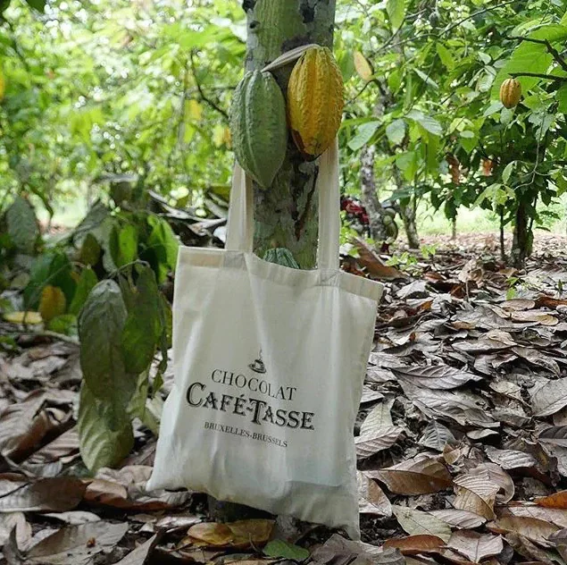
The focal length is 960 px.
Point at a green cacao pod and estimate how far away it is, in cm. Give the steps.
Location: (259, 126)
Edges: (255, 71), (262, 187)
Size in pixels = sqrt((262 - 255)^2 + (187 - 71)^2) = 116 px
True size: about 18.9 cm
Depth = focal length * true size / size in pixels = 960 * 18.9 / 116 = 156.4 cm
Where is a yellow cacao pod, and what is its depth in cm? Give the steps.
Location: (315, 101)
Edges: (312, 158), (318, 46)
Size in pixels = sqrt((318 - 312)^2 + (158 - 46)^2) = 112 px
True size: about 18.0 cm
Depth = focal length * true size / size in pixels = 960 * 18.0 / 112 = 154.3 cm
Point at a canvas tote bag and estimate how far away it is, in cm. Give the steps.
Location: (269, 369)
Edges: (262, 509), (297, 51)
Size in pixels = sqrt((297 - 262)^2 + (509 - 51)^2) = 459 px
True size: about 73.1 cm
Depth = focal length * true size / size in pixels = 960 * 73.1 / 459 = 152.9 cm
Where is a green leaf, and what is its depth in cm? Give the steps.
Location: (105, 349)
Edges: (98, 283), (114, 428)
Size in pixels = sqrt((114 - 98)^2 + (428 - 283)^2) = 146 px
True size: about 29.3 cm
Depth = focal length * true size / size in pixels = 960 * 29.3 / 146 = 192.7 cm
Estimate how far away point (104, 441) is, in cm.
199.8
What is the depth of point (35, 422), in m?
2.259
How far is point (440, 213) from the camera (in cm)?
243.3
